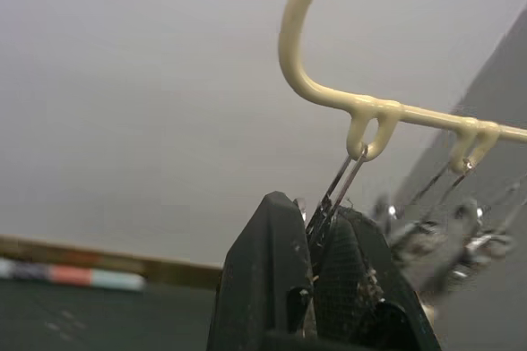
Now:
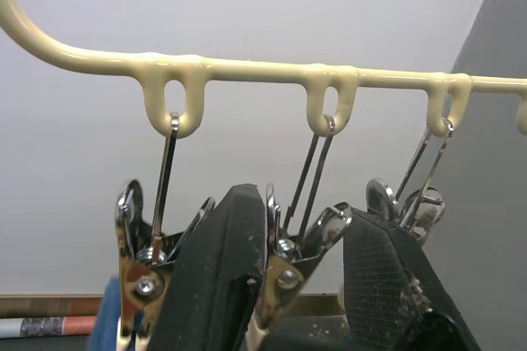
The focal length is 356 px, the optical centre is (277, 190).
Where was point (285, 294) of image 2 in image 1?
on the gripper
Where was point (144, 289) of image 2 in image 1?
hidden
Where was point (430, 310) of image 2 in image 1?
on the gripper
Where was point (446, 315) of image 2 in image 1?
on the gripper
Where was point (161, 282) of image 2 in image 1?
hidden
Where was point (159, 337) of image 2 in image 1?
on the gripper
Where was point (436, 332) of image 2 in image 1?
on the gripper
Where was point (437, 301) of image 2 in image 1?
on the gripper
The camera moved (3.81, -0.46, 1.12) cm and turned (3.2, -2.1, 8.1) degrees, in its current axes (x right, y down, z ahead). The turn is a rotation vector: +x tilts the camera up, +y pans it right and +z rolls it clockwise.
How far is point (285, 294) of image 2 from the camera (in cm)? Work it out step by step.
Same point in image 1: it moves with the camera, so can't triangulate
Estimated depth: about 10.8 cm
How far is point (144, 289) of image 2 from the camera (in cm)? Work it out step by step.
Same point in image 1: hidden, so can't triangulate
Estimated depth: about 9.6 cm
